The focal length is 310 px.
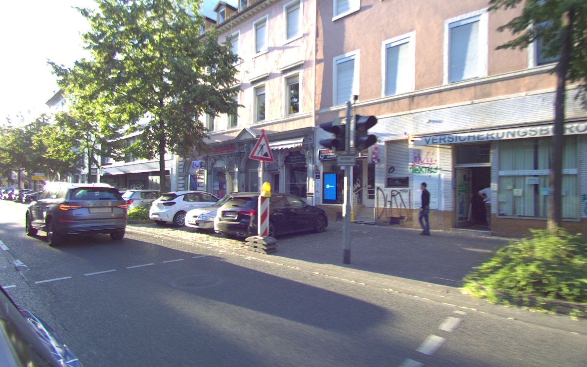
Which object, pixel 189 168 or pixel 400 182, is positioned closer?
pixel 400 182

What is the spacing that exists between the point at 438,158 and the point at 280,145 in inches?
310

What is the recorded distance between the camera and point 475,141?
1061 centimetres

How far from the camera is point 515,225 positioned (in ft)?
31.6

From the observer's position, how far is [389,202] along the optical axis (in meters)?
12.4

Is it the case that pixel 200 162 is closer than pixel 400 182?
No

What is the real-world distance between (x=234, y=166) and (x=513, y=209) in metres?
14.7

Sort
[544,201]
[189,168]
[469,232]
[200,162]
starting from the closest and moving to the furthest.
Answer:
[544,201]
[469,232]
[200,162]
[189,168]

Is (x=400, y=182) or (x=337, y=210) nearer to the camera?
(x=400, y=182)

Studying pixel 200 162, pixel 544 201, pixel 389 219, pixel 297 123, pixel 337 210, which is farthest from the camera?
pixel 200 162

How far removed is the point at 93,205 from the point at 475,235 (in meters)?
11.3

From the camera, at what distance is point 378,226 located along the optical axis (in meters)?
12.5

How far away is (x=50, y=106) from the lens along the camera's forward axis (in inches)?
2134

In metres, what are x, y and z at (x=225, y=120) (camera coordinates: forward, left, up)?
(20.06, 4.19, 3.92)

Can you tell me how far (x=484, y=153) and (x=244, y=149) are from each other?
12841 millimetres

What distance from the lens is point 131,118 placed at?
1356 cm

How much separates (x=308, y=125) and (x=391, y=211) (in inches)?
231

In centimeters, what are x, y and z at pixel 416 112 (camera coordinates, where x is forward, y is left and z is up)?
(1178, -491, 264)

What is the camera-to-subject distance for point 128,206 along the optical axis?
807cm

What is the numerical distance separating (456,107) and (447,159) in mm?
1827

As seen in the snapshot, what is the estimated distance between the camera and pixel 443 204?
435 inches

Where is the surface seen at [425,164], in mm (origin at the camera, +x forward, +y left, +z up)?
(11551, -5155, 652)

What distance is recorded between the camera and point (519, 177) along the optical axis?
9697 millimetres
